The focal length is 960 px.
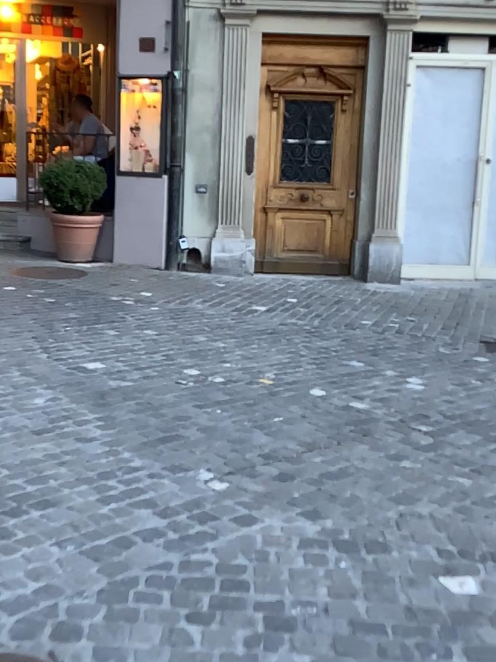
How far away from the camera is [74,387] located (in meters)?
4.82

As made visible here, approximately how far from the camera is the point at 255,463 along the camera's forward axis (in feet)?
12.5

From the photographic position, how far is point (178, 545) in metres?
2.98

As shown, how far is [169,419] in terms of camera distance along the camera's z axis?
4374mm

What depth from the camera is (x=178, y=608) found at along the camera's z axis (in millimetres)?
2580

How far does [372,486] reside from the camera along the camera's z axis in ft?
11.9

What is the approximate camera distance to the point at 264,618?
8.40ft

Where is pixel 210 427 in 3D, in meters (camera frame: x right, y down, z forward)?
(-0.17, 0.43, 4.27)

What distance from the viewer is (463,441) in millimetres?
4250

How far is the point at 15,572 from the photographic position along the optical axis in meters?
2.74
